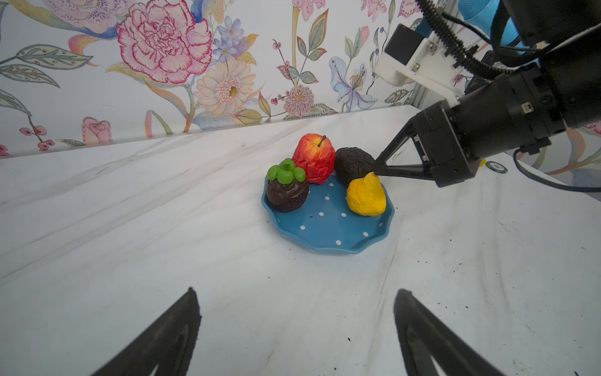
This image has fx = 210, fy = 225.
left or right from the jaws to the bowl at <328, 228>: right
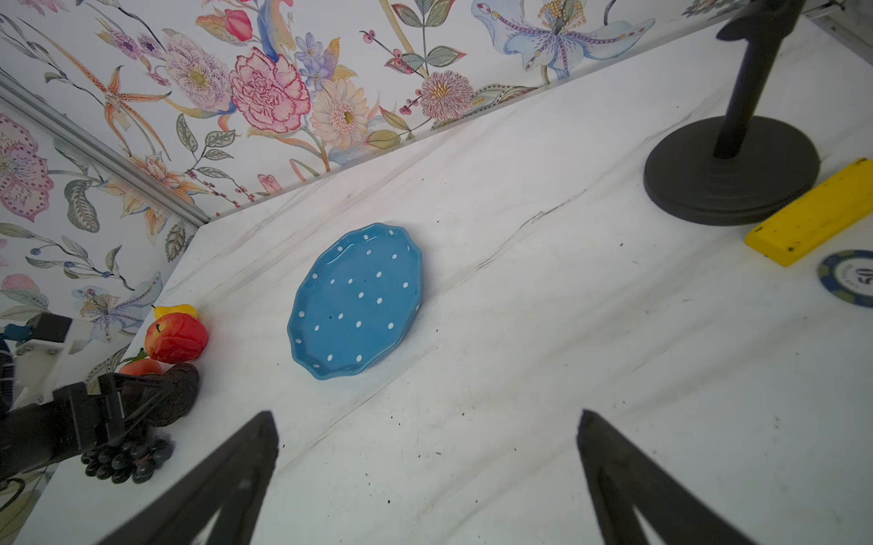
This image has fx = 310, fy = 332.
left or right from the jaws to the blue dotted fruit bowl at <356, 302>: left
